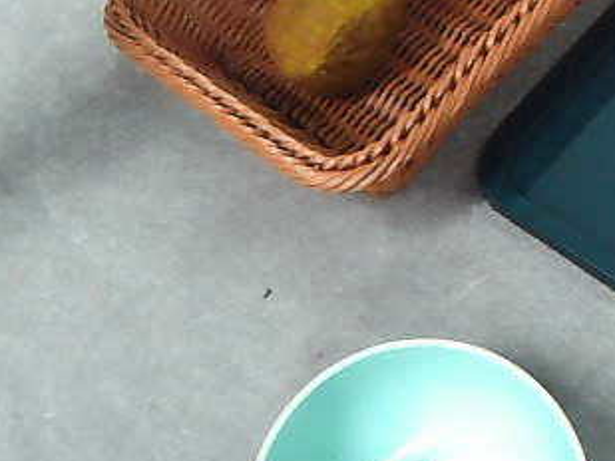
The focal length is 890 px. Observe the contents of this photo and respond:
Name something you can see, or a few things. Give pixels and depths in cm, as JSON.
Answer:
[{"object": "golden oval fruit", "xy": [333, 20], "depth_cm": 41.5}, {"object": "bowl", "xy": [506, 424], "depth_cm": 34.0}]

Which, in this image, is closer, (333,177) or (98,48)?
(333,177)

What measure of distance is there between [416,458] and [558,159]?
15.3 cm

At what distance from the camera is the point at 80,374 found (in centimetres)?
43.2

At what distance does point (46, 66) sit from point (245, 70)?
134mm

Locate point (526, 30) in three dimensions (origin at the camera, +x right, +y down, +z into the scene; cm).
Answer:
(9.2, -8.4, 37.6)

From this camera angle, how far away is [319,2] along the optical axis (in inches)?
16.47

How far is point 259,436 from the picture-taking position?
38.9cm

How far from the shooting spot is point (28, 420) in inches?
16.85

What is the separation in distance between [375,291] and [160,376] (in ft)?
0.350

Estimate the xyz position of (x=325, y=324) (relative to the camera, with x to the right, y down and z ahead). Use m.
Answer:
(0.008, 0.043, 0.406)

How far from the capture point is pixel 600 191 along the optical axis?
39.2 cm

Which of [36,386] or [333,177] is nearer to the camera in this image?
[333,177]

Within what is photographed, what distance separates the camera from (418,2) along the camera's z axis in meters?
0.471

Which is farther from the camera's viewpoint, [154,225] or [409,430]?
[154,225]

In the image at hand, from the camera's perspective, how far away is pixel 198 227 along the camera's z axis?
0.455m

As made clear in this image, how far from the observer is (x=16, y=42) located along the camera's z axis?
0.564 m

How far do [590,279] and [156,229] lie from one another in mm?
216
